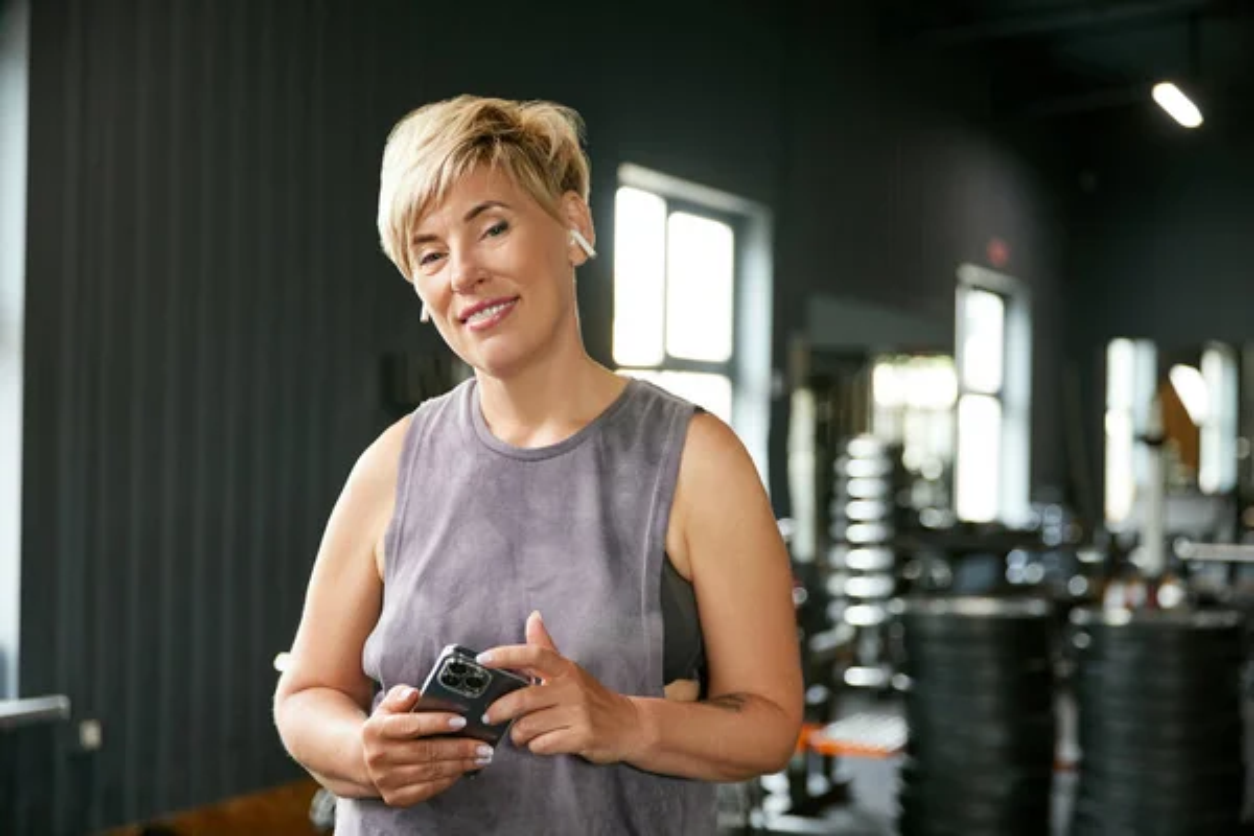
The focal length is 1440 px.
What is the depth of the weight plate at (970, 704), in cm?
369.5
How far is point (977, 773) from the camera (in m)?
3.684
